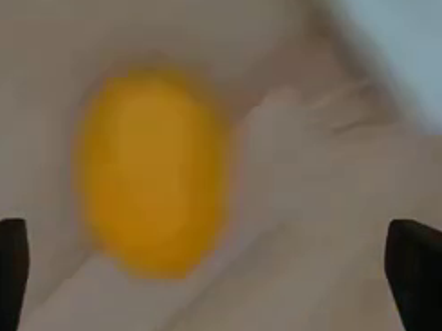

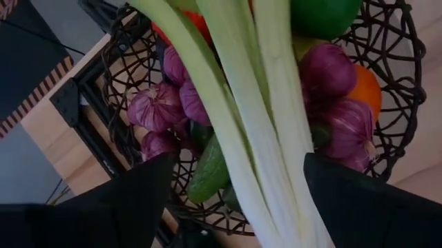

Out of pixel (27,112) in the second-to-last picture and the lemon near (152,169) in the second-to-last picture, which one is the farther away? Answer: Pixel (27,112) in the second-to-last picture.
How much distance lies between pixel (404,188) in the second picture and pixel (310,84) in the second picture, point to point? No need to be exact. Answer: Approx. 26 cm.
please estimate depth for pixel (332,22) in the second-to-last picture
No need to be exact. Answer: Approx. 24 cm.
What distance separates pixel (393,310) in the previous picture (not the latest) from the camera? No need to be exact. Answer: Approx. 30 cm.
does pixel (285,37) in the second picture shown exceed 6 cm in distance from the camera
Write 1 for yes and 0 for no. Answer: 1
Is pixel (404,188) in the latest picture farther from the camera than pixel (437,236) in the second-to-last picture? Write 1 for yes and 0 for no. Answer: 1
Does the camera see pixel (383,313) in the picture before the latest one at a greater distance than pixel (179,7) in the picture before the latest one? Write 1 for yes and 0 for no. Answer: 1
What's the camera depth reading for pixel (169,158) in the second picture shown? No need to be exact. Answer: Approx. 10 cm.
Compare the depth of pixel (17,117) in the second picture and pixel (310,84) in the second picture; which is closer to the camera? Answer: Pixel (310,84) in the second picture.
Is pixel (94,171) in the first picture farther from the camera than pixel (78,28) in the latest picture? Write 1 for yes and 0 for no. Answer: 0
